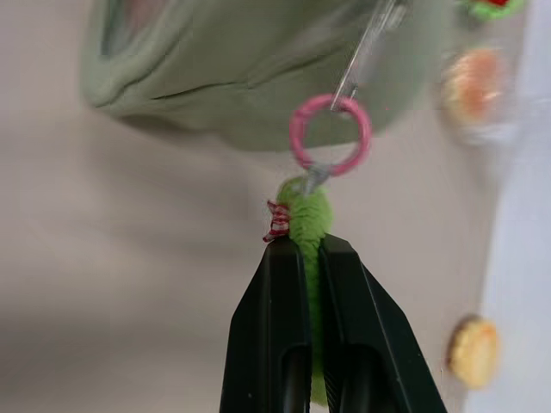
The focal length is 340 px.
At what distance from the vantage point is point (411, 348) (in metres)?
0.062

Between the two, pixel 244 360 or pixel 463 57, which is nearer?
pixel 244 360

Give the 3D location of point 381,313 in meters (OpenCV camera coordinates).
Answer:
(0.022, 0.021, 0.066)

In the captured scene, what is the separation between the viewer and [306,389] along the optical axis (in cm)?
6.2

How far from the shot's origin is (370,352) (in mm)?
61

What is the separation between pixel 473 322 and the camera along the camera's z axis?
446 mm

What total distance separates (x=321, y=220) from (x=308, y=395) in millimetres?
41

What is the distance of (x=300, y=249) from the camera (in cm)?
8.2

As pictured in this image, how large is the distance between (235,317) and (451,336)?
481mm

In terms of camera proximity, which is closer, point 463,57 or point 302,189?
point 302,189

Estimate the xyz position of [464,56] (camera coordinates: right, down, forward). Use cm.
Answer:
(21.1, -16.4, 36.7)

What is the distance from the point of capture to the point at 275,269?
0.241 feet

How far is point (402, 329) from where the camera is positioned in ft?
0.213

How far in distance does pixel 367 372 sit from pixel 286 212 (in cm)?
4.5

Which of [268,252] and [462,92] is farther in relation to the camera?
[462,92]

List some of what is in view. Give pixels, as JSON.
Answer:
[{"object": "pink ring", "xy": [330, 133]}]

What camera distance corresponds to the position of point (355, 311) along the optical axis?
0.065 meters

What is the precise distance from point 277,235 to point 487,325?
0.449 m
